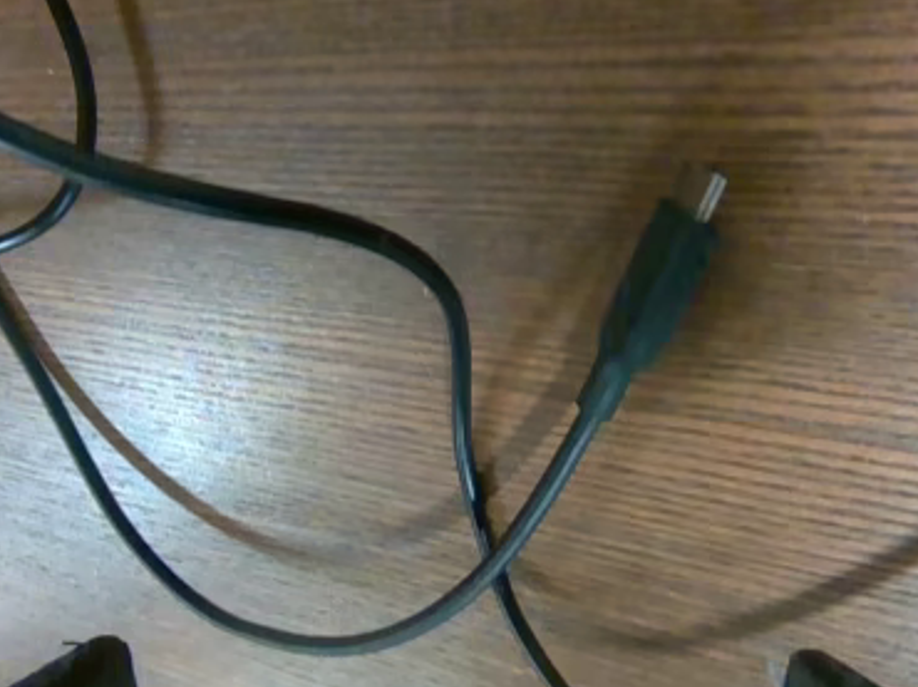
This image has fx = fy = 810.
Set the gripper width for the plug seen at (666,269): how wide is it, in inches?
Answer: About 0.4in, judging by the image.
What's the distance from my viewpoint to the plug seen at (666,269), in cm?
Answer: Maybe 11.9cm.
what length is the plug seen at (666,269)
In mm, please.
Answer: I make the plug seen at (666,269) about 42mm.
